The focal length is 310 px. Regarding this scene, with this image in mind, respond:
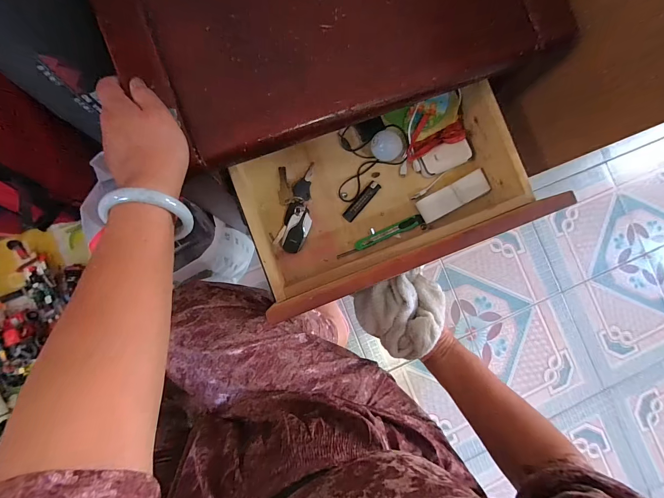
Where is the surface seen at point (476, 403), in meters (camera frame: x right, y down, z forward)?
(0.194, 0.208, 0.410)

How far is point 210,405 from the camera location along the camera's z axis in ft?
1.332

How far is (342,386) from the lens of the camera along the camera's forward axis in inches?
15.83

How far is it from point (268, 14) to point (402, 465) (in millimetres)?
466

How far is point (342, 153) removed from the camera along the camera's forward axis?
501 millimetres

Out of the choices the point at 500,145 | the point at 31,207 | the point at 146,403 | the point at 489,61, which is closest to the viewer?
the point at 146,403

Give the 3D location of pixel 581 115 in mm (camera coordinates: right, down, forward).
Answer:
(393, -210, 481)

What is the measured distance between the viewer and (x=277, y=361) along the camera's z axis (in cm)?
39.8

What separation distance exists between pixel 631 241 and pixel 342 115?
42.01 inches

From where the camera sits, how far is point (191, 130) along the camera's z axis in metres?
0.322

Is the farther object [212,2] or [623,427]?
[623,427]

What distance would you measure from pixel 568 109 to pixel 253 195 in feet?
1.742

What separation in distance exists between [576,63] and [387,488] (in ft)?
2.040

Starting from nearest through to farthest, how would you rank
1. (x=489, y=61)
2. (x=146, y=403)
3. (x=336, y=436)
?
1. (x=146, y=403)
2. (x=336, y=436)
3. (x=489, y=61)

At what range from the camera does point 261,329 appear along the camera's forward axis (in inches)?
16.40

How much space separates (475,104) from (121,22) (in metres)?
0.471

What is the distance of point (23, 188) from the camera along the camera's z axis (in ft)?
1.784

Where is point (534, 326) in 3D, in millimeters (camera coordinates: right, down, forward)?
(574, 218, 865)

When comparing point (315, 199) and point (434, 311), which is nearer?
point (434, 311)

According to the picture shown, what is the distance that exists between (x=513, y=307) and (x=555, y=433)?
567 mm

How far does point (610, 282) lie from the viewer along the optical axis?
35.09 inches

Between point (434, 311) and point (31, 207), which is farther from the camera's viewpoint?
point (31, 207)

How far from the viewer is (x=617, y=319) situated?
0.880 m
